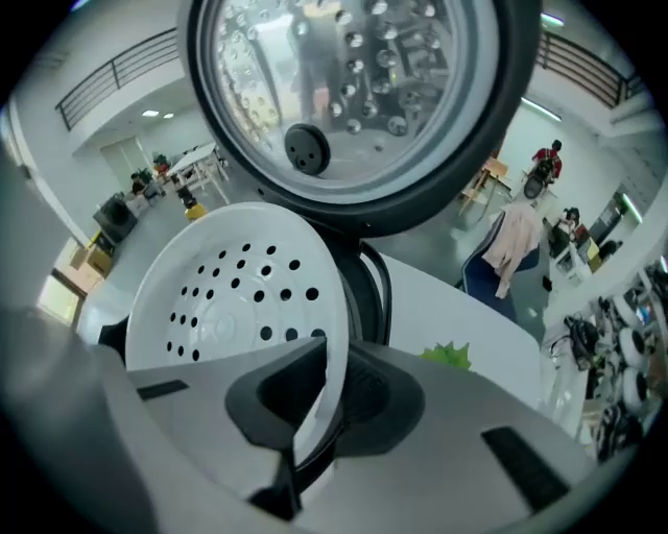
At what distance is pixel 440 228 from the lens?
5.281ft

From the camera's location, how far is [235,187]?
220.2 centimetres

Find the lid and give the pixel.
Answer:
[356,95]

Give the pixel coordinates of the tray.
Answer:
(235, 286)

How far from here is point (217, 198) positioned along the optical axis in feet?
6.781
